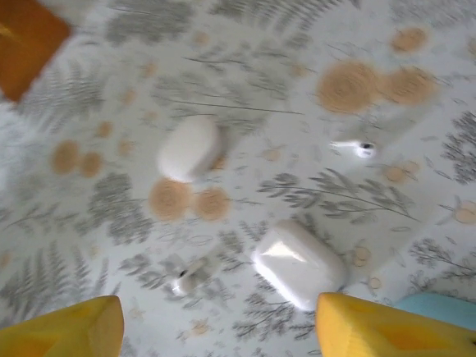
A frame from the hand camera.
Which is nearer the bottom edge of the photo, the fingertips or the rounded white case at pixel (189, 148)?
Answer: the fingertips
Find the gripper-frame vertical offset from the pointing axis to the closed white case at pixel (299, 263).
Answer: down: 62 mm
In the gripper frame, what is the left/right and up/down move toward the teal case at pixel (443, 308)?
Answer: right: 123 mm, down: 60 mm
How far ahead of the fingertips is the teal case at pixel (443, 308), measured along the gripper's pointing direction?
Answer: 58 mm
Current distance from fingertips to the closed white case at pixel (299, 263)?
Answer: 131 mm
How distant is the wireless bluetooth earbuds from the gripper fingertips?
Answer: 168 mm
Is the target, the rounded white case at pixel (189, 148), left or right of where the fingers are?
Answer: left
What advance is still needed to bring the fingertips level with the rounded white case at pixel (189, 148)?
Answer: 183 mm
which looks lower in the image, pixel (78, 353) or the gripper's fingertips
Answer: pixel (78, 353)
